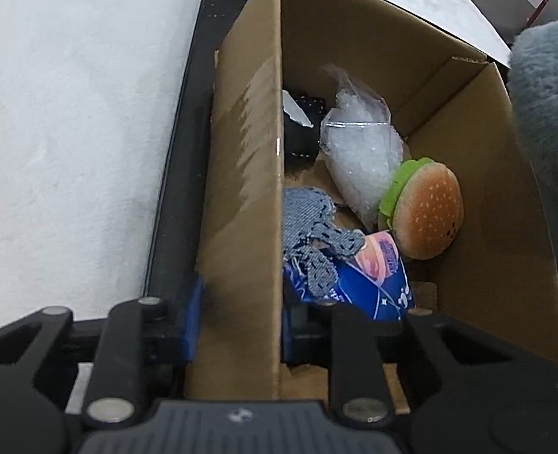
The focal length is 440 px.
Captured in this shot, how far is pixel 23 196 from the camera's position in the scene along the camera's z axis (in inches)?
7.63

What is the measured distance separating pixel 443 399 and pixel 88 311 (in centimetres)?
16.9

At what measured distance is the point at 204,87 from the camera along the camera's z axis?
257 mm

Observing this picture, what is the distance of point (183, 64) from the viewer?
271 millimetres

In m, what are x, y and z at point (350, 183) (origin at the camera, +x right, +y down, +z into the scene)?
(0.041, -0.024, 0.246)

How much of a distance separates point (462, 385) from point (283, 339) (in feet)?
0.166

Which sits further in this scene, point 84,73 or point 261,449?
point 84,73

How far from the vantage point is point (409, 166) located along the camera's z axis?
0.249 m

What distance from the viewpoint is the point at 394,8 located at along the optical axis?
8.41 inches

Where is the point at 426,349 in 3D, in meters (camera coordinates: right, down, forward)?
(0.030, 0.025, 0.082)

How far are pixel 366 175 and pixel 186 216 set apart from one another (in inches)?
4.06

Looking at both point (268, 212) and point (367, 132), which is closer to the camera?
point (268, 212)

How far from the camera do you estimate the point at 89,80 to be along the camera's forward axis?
0.237 m

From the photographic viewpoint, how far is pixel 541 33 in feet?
0.476

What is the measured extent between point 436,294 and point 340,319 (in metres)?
0.184

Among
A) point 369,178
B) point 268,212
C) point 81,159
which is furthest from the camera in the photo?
point 369,178

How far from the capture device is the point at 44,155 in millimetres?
207

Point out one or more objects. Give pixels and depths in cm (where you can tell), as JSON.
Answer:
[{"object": "blue packet", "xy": [373, 286], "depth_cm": 21.4}, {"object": "burger plush", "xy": [426, 214], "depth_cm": 23.4}, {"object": "grey knit cloth", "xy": [309, 221], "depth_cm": 20.9}, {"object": "black tray", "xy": [180, 151]}, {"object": "clear plastic bag", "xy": [361, 145]}, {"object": "brown cardboard box", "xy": [479, 197], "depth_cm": 24.2}]
